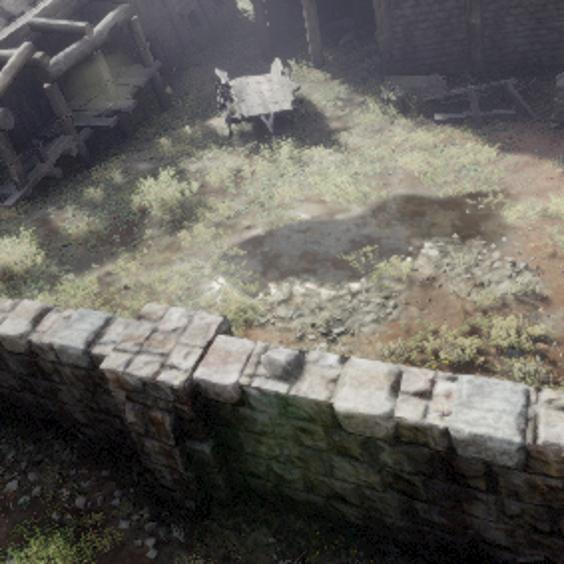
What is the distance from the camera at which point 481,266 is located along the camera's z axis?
516 inches

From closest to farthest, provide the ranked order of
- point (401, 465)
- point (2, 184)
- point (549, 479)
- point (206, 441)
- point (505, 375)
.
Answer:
1. point (549, 479)
2. point (401, 465)
3. point (206, 441)
4. point (505, 375)
5. point (2, 184)

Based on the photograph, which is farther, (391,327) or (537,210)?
(537,210)

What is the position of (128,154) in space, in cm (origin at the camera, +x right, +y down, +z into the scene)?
(-459, -382, 1836)

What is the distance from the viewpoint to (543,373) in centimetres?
1080

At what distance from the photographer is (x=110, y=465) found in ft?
33.6

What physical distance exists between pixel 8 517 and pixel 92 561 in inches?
62.9

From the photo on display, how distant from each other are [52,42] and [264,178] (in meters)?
9.21

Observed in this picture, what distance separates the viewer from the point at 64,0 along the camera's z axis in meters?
19.6

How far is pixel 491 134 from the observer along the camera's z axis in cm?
1708

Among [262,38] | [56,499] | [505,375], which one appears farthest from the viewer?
[262,38]

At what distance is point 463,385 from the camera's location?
7458mm

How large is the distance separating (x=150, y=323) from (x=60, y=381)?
1.91 metres

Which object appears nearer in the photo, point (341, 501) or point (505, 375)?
point (341, 501)

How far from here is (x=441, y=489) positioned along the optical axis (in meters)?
7.87

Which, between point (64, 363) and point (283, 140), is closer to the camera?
point (64, 363)

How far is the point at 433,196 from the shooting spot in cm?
1526

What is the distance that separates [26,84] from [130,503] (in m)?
14.3

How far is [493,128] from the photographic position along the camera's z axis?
17227 millimetres

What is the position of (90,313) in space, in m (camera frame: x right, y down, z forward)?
(-2.82, 0.46, 9.22)

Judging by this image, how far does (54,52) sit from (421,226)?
1322cm

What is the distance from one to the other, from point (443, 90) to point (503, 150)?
3.47m

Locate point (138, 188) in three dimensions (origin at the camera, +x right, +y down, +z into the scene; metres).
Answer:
(-3.81, -2.49, 16.44)
